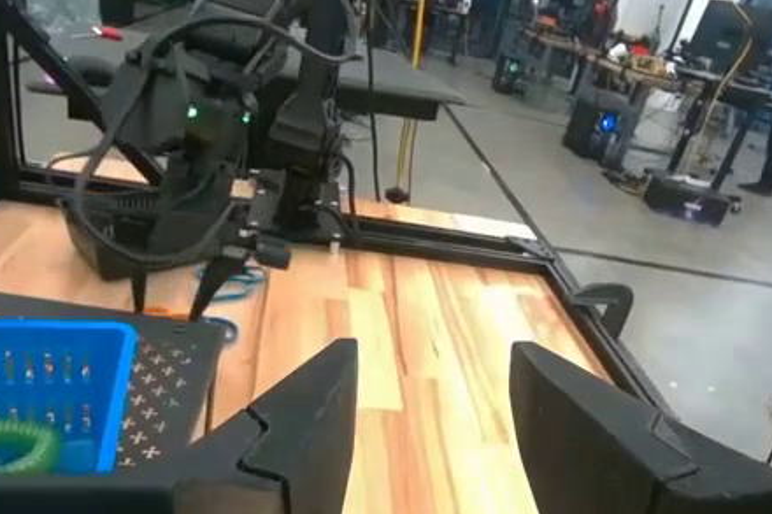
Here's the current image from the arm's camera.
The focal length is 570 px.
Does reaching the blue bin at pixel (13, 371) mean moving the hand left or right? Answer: left
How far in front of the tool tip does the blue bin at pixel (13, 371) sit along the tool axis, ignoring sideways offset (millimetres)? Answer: 108
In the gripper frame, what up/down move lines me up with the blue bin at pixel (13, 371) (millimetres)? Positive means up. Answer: -69
